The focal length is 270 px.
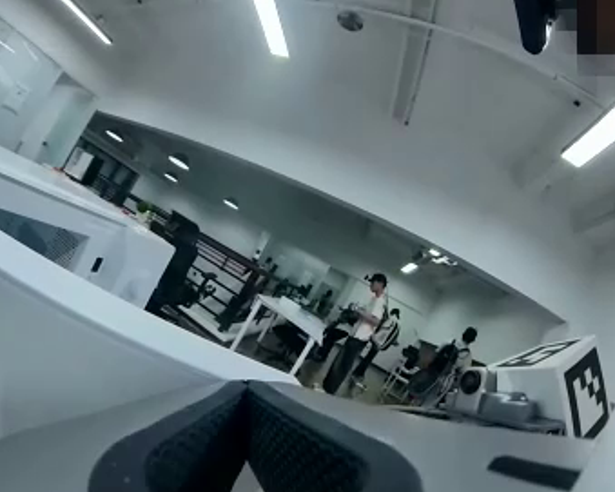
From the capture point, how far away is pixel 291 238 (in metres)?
4.81

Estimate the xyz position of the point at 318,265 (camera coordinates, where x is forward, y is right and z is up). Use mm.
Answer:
(4810, 194, -345)

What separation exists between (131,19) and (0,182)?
17.033 ft

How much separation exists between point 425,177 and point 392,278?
236.4 cm

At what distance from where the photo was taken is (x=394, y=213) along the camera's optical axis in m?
3.22

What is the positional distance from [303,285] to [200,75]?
3879 millimetres

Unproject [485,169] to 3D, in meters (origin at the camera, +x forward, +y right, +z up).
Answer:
(3.104, 2.153, 0.896)

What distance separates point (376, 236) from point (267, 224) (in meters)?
1.90

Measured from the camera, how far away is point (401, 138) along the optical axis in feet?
10.66

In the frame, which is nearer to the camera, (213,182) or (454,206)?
(454,206)

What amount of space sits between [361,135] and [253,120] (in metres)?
1.44

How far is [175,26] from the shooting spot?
10.106ft

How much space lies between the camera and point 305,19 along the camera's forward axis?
2506 millimetres

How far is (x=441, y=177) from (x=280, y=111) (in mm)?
2166

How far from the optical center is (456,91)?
8.444 ft

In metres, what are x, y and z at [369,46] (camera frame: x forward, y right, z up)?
(2.566, 0.725, 2.066)

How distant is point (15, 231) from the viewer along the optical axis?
0.28m

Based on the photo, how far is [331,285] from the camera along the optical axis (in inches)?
188.04

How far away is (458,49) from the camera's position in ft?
7.00

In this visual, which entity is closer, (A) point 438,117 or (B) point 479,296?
(A) point 438,117

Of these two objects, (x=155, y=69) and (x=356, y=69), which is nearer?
(x=356, y=69)
